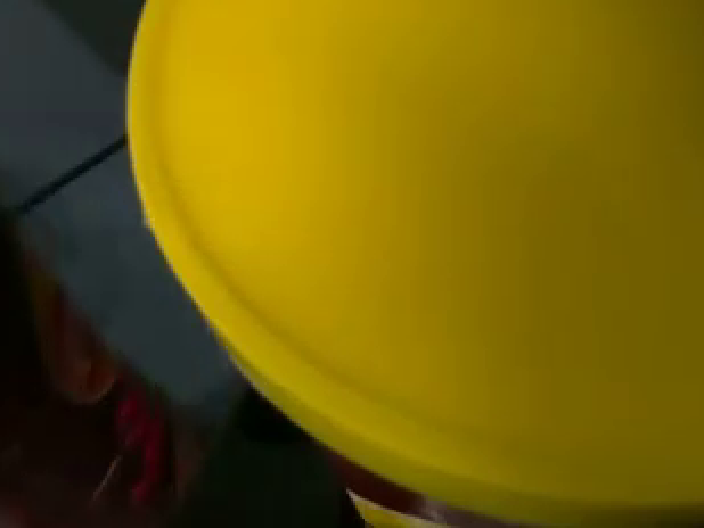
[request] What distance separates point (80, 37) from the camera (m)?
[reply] Somewhere near 0.437 m.
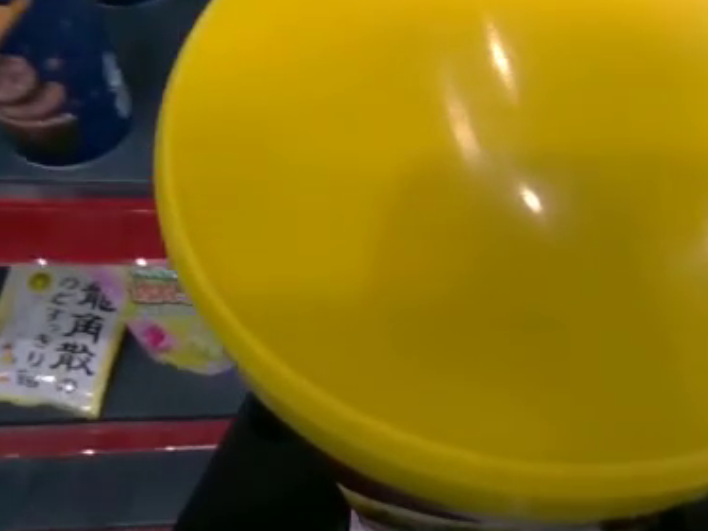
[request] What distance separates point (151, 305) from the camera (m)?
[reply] Somewhere near 0.645 m.
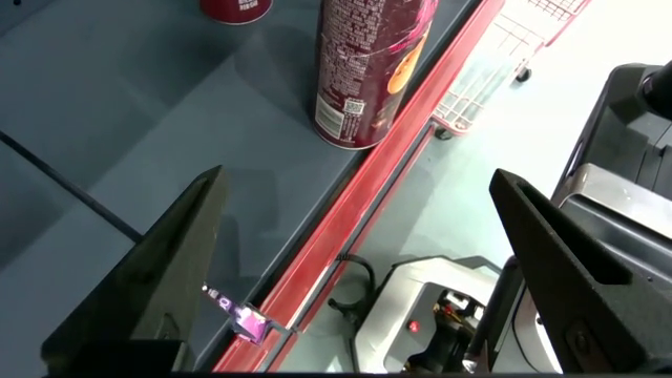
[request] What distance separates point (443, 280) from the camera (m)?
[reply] Somewhere near 0.989 m.
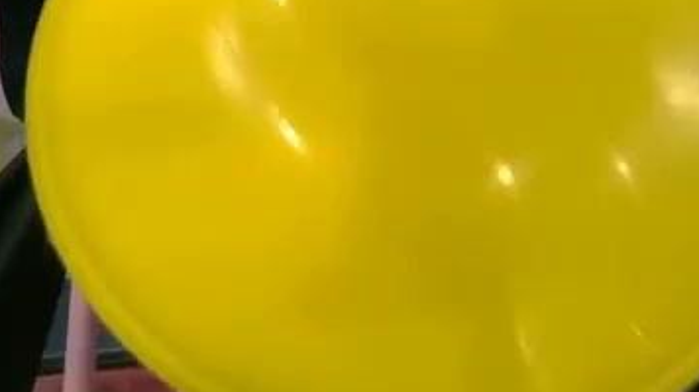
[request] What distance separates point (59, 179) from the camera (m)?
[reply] Somewhere near 0.064 m.
